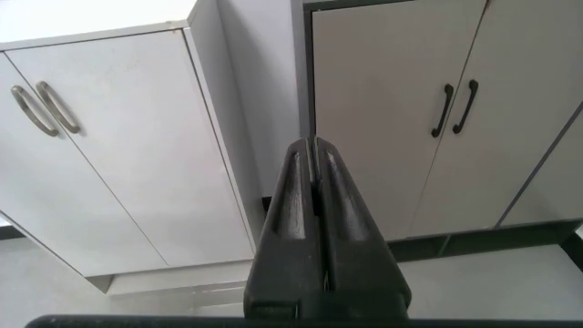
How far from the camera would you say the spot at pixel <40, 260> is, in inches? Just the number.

42.5

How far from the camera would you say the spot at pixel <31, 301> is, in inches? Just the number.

38.9

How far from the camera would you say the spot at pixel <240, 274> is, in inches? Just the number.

39.0

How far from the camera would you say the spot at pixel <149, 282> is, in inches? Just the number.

39.2

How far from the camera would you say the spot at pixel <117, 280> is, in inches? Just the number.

39.8

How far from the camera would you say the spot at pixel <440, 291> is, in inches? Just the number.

36.6

